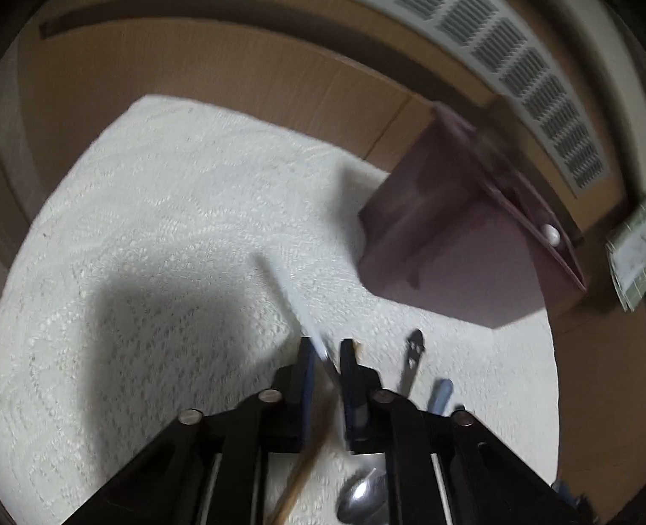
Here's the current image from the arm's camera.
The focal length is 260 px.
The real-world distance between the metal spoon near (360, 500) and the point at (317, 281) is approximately 134 millimeters.
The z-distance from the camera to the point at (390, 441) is 59 millimeters.
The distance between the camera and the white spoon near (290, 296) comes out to 145 millimeters.
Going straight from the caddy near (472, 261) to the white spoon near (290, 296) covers 105 millimeters.
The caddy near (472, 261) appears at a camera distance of 129 millimeters.
